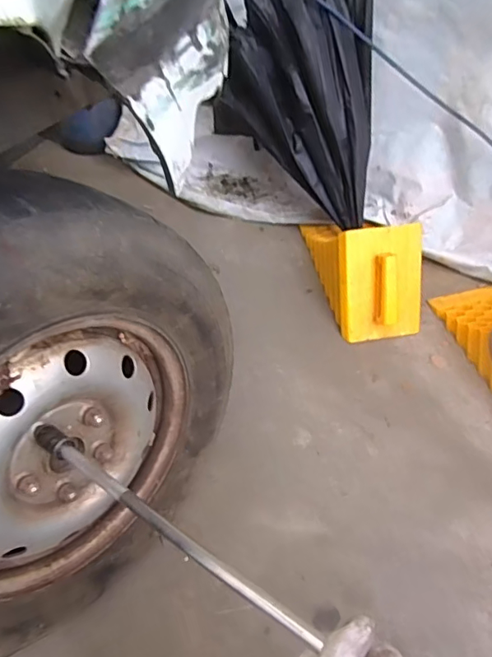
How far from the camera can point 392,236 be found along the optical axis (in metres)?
1.143

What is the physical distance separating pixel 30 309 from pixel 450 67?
1.248 metres

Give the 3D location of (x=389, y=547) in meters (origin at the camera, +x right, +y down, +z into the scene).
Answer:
(0.252, 0.385, 0.838)

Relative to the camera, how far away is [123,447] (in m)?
0.701

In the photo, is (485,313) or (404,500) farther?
(485,313)

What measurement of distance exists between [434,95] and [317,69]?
1.065ft

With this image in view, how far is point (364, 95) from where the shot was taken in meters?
1.245

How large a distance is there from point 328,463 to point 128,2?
753mm

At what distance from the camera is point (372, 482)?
0.925 meters

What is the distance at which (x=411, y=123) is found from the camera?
143.6cm

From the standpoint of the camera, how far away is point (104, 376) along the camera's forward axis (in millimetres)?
613

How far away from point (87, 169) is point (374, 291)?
1024 millimetres

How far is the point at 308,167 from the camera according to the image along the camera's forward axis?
1.279 metres

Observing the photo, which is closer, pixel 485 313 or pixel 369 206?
pixel 485 313

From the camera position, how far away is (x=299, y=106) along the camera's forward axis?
1.231 meters

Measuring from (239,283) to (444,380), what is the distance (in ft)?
1.826

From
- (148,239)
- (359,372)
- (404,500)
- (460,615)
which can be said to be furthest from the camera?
(359,372)

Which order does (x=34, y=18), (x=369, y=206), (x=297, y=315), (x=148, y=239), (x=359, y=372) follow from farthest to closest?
(x=369, y=206)
(x=297, y=315)
(x=359, y=372)
(x=148, y=239)
(x=34, y=18)

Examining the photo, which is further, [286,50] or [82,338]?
[286,50]

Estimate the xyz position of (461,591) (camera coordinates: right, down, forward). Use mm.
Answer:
(360, 440, 786)

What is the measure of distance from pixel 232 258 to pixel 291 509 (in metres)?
0.734

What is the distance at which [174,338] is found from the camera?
0.676 metres

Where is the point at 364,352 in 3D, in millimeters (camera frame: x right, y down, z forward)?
(276, 62, 1171)
